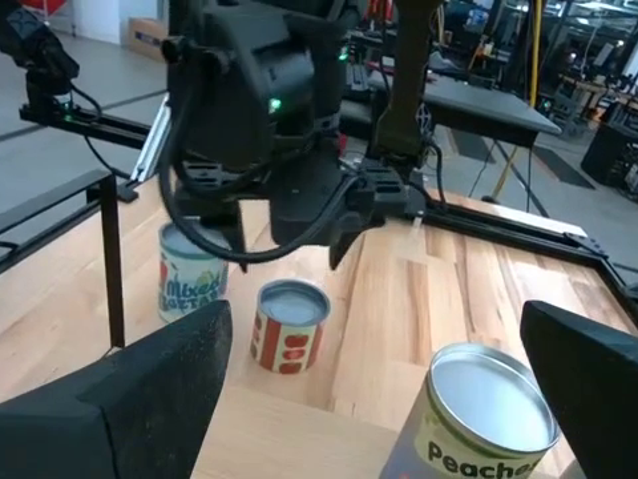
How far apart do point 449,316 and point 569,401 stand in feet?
1.44

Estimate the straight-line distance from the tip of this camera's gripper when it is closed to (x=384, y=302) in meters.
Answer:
0.41

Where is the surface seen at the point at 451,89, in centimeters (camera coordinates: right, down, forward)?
(35.8, -40.3, 113.9)

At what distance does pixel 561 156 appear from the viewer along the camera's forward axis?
491.5 centimetres

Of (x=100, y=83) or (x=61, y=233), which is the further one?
(x=100, y=83)

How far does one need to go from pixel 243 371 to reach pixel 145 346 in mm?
314

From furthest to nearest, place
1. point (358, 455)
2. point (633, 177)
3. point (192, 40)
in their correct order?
point (633, 177), point (358, 455), point (192, 40)

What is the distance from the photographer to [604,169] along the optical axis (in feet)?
13.31

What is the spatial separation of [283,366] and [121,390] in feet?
1.07

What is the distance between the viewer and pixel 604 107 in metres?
4.18

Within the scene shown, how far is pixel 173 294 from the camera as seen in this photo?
1.303 feet

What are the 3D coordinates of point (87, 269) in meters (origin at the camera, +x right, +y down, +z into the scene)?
(-0.239, 0.031, 0.456)

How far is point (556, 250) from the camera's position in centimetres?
69.8

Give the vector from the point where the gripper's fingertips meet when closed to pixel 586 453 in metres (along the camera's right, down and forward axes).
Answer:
(0.036, 0.022, -0.028)

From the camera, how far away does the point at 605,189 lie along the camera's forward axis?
4127 millimetres

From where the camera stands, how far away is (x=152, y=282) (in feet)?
1.50

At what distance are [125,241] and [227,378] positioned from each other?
239 mm

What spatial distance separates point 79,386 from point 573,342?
0.290ft

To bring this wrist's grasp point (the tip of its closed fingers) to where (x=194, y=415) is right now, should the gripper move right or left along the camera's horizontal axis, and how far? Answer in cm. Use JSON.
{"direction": "left", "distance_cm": 4.1}

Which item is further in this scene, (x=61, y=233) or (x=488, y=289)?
(x=488, y=289)

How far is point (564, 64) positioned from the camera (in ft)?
13.11

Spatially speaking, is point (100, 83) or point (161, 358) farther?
point (100, 83)

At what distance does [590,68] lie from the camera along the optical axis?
3965mm

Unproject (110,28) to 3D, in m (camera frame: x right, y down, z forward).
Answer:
(-2.103, -2.139, 4.465)

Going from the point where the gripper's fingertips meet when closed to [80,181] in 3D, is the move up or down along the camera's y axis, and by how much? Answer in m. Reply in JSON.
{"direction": "up", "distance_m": 0.051}

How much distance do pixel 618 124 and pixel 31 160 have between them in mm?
4788

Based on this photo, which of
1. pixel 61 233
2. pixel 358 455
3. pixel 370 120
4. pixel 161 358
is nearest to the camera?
pixel 161 358
